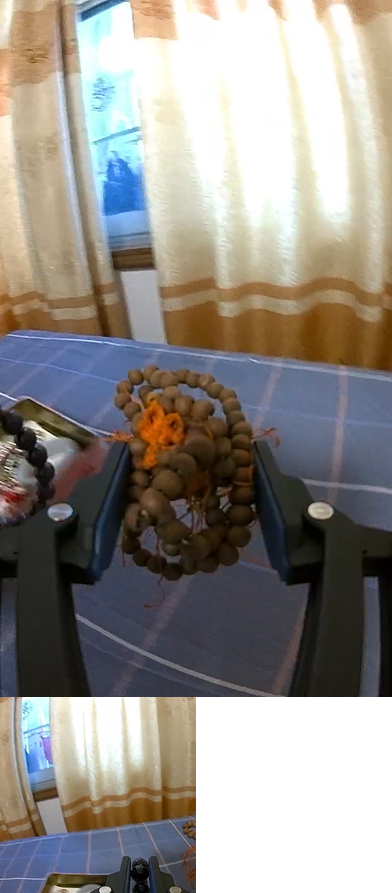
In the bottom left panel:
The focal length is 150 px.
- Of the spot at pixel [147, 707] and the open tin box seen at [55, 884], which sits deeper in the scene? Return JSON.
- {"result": "spot at pixel [147, 707]"}
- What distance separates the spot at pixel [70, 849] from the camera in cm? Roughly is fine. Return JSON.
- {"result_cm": 41}
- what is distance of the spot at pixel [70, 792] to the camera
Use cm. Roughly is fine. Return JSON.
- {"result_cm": 79}
